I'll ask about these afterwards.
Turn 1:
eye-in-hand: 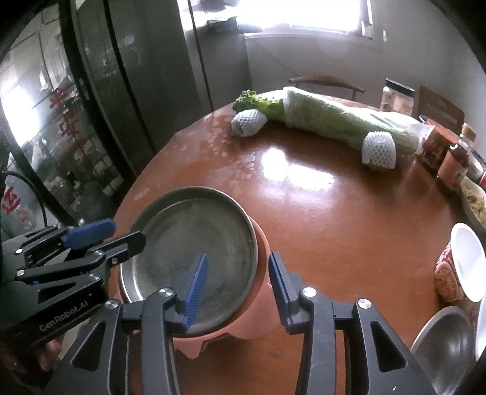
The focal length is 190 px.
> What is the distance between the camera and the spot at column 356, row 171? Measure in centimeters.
Close to 25.8 centimetres.
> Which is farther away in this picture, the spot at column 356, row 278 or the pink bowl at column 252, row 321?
The more distant is the spot at column 356, row 278.
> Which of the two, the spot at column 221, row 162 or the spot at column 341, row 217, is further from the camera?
It's the spot at column 221, row 162.
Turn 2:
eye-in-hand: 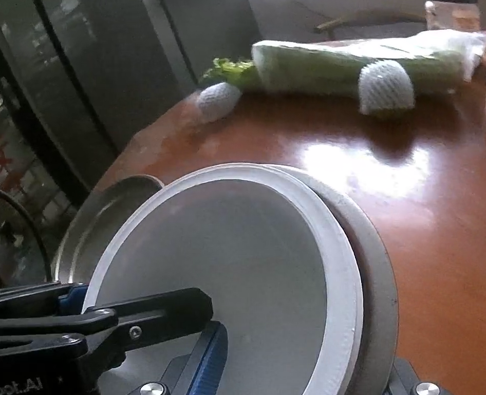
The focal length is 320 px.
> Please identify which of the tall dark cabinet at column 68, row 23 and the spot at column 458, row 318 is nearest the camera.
the spot at column 458, row 318
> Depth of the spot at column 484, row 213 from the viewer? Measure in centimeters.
The depth is 19.4 centimetres.
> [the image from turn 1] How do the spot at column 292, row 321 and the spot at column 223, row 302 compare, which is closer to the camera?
The spot at column 292, row 321.
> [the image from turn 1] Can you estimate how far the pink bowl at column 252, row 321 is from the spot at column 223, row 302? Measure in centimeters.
About 3.2 centimetres apart.
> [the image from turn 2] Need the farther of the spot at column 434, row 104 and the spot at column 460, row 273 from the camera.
The spot at column 434, row 104, it's more distant.
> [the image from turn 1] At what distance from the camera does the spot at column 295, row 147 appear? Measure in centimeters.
About 31.3 centimetres from the camera.
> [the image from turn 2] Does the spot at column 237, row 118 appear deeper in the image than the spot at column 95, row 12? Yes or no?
no
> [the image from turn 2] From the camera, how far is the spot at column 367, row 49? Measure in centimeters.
That's 35.0 centimetres.
